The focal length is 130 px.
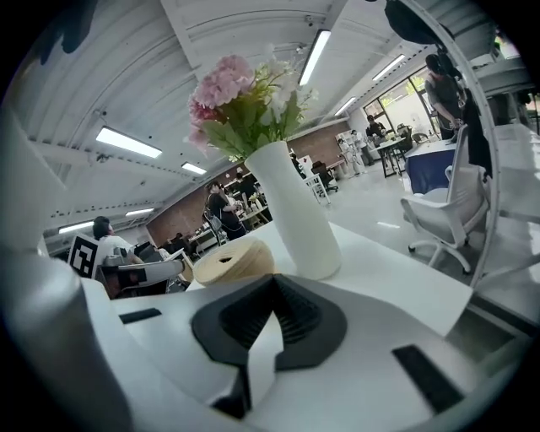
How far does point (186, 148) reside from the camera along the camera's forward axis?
8.648 feet

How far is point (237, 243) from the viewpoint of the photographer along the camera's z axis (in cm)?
33.7

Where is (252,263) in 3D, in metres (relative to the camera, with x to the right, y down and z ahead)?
(-0.042, 0.101, 0.245)

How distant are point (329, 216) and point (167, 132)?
11.870 ft

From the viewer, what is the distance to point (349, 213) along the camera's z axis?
2099 millimetres

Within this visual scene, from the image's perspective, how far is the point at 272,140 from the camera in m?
0.177

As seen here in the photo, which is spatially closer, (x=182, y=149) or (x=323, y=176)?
(x=182, y=149)

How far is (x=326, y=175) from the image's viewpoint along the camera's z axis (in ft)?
12.082

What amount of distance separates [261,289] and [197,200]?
17.157 feet

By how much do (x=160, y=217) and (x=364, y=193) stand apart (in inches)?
271.25

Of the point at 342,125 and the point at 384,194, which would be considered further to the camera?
the point at 342,125

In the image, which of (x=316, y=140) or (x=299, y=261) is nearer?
(x=299, y=261)

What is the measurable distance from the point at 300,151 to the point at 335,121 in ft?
6.875

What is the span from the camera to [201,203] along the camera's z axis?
4435mm

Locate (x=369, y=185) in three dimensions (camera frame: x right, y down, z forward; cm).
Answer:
(237.4, -69.2, 266.5)

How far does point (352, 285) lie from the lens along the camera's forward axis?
0.161m

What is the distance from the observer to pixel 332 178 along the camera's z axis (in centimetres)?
380.4

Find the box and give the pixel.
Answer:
(227, 261)
